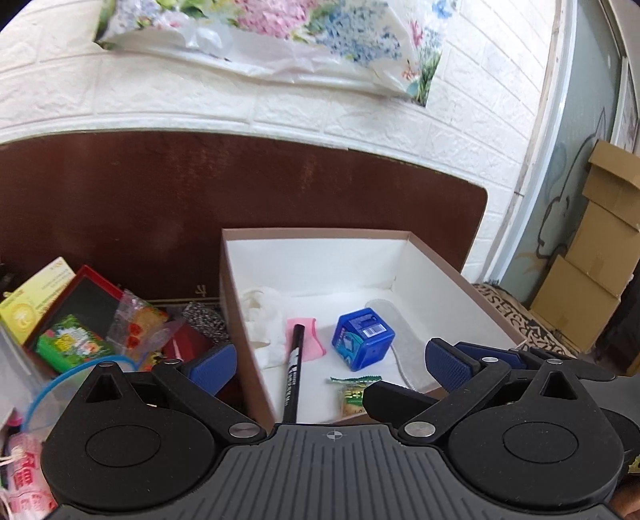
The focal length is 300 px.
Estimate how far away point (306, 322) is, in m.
0.405
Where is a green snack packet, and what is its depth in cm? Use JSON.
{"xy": [352, 394], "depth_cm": 31.1}
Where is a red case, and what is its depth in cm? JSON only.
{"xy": [88, 296], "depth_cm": 25.9}
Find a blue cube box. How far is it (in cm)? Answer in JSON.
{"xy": [362, 334], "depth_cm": 34.7}
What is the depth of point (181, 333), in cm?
26.2
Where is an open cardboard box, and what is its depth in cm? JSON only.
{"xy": [460, 280], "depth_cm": 39.3}
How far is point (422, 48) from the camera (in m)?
0.322
